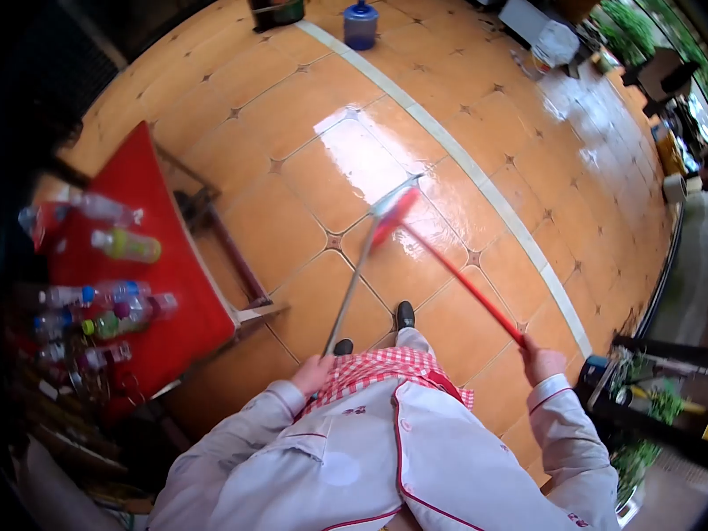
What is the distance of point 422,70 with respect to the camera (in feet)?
5.457

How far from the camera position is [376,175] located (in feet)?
4.208

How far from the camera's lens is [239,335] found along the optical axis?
3.769 feet

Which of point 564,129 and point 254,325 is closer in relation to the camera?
point 254,325

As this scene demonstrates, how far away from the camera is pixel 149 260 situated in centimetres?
56.0

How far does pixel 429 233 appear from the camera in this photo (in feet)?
4.220

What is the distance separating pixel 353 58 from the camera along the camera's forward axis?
4.404 ft

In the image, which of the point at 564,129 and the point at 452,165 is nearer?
the point at 452,165

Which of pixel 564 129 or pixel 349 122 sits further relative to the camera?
pixel 564 129

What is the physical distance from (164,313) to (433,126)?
4.919 ft

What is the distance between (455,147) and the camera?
1.315 m

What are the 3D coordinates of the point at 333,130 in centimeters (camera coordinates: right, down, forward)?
(-11.6, -71.6, 132.2)

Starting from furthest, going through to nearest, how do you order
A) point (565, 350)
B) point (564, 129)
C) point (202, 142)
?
point (564, 129), point (202, 142), point (565, 350)

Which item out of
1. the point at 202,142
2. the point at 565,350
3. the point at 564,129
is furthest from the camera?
the point at 564,129

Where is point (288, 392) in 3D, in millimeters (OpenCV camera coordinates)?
(-108, 207, 404)

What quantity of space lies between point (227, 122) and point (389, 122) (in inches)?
37.84

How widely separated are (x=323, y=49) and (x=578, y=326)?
2.323 metres

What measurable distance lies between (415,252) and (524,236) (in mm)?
626

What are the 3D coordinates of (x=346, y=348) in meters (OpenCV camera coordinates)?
(-0.036, 0.383, 1.221)

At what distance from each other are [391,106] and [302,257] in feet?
3.184

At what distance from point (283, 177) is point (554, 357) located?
1396mm

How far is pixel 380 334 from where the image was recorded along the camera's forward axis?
4.051 ft

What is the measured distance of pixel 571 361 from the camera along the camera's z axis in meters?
1.191
